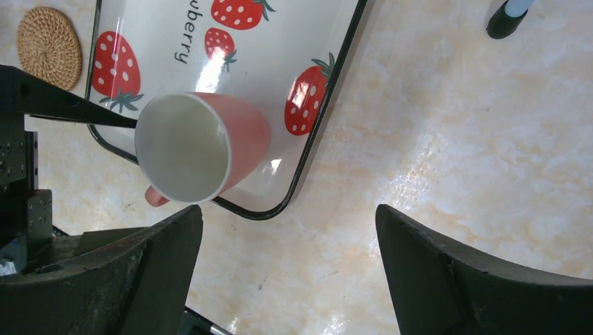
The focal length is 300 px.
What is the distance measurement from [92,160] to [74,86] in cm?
9.2

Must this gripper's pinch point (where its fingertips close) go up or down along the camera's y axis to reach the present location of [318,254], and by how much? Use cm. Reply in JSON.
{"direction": "down", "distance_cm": 7.0}

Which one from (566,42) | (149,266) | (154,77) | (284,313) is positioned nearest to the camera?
(149,266)

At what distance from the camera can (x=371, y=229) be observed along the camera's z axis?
0.300 meters

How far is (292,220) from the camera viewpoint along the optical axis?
322mm

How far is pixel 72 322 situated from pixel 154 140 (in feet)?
0.599

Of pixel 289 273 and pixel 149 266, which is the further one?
pixel 289 273

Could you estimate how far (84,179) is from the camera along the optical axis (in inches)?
15.55

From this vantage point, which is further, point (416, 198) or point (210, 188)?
point (416, 198)

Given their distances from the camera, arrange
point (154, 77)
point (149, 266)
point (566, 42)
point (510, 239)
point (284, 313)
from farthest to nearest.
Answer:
1. point (284, 313)
2. point (154, 77)
3. point (510, 239)
4. point (566, 42)
5. point (149, 266)

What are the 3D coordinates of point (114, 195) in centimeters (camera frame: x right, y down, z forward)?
(-23.5, 3.3, 38.6)

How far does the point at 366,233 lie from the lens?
30.2 cm

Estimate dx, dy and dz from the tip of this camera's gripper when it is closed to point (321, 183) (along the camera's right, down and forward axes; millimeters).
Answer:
(28, -7, 155)

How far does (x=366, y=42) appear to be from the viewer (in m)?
0.264

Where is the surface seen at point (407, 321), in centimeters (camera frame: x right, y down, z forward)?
(4.0, 5.5, 10.9)

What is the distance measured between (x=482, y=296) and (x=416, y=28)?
0.796ft

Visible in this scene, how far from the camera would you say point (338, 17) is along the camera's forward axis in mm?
263

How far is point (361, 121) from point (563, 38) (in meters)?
0.161

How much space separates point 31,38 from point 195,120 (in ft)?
0.974

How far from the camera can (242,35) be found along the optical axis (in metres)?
0.291

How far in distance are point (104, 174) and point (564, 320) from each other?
44.3 cm

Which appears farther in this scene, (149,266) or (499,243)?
(499,243)

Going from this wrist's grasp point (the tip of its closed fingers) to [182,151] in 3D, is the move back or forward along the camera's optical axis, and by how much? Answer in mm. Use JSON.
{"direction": "forward", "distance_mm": 90}

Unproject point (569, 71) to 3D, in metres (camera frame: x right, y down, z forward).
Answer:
(0.208, -0.075, 0.228)

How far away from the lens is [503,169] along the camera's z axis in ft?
0.836

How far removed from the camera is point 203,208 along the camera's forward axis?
1.151 ft

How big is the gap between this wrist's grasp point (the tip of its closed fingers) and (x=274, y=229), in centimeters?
18.8
